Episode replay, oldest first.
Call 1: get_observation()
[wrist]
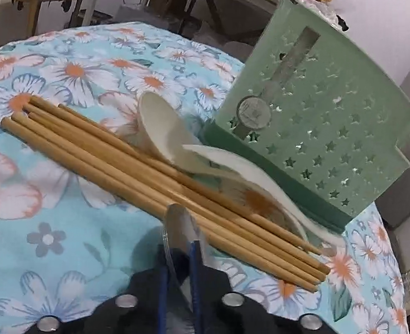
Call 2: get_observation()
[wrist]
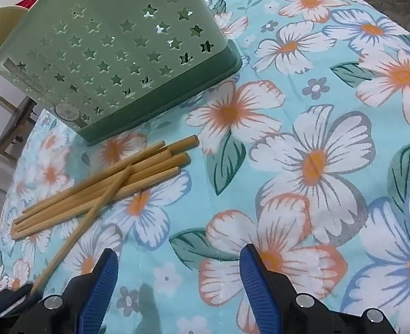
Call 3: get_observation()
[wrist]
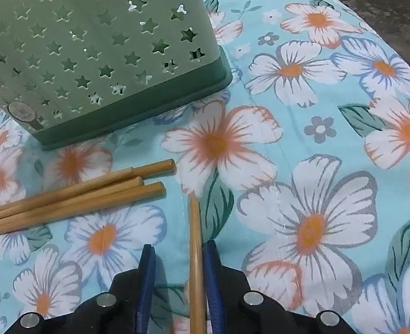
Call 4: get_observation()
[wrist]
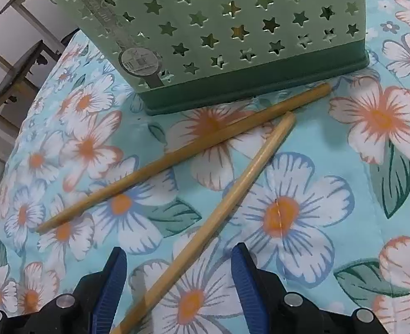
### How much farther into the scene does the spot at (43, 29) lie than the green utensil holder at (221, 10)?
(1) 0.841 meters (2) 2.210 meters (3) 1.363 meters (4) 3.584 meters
(1)

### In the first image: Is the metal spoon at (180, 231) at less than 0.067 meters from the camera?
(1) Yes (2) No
(2)

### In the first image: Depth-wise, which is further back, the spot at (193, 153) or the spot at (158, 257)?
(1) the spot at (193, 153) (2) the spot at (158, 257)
(1)

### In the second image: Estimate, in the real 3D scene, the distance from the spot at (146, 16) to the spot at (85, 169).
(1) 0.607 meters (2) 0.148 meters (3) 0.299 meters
(2)

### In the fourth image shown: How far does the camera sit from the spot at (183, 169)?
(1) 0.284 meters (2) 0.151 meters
(2)

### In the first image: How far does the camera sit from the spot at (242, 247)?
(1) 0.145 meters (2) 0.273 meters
(1)

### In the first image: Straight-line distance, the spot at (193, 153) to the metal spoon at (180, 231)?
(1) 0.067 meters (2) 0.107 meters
(1)

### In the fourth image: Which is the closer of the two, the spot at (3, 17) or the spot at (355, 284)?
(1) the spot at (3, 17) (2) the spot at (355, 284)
(2)

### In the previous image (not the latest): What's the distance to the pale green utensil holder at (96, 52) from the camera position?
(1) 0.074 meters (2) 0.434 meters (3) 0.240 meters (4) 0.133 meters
(4)

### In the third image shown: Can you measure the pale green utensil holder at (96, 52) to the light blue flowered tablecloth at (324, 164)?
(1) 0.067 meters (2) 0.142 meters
(2)

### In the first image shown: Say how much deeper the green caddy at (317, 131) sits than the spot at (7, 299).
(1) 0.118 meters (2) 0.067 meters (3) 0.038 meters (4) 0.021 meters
(1)

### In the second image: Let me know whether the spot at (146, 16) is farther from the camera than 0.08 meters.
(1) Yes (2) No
(1)

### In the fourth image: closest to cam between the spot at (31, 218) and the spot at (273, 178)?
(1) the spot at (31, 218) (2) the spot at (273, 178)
(2)

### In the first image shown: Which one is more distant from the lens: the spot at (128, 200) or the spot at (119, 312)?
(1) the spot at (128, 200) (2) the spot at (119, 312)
(1)

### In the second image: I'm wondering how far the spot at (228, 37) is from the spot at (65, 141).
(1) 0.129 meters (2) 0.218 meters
(2)

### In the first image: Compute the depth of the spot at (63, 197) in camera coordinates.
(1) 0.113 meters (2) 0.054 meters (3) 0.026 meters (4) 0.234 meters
(1)

